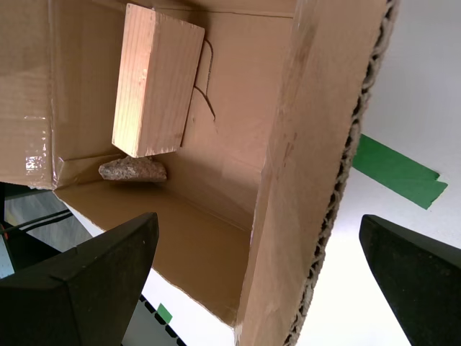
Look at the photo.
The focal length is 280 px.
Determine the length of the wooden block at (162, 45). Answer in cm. That's around 11.9cm.
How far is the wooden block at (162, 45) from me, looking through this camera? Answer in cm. The depth is 22.5cm.
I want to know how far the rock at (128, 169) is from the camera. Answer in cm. Somewhere near 29.1cm.
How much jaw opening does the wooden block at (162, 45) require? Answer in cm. 6.6cm wide.
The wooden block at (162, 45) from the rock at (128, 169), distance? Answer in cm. Approximately 13.0cm.
